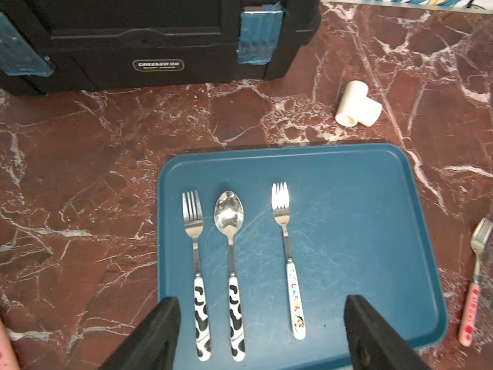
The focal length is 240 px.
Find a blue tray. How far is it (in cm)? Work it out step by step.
Location: (361, 245)
Edges: (158, 274), (432, 252)
Size in the image = √((432 - 158)² + (274 - 252)²) = 275 px
True size ≈ 38.4 cm
Depth = focal length · true size / size in the image = 240 · 38.4 / 275 = 33.5 cm
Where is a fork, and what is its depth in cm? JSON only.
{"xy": [279, 190], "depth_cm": 34.0}
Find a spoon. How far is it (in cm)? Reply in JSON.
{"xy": [227, 208], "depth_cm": 30.2}
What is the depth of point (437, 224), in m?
0.385
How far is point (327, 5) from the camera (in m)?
0.459
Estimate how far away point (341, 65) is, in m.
0.430
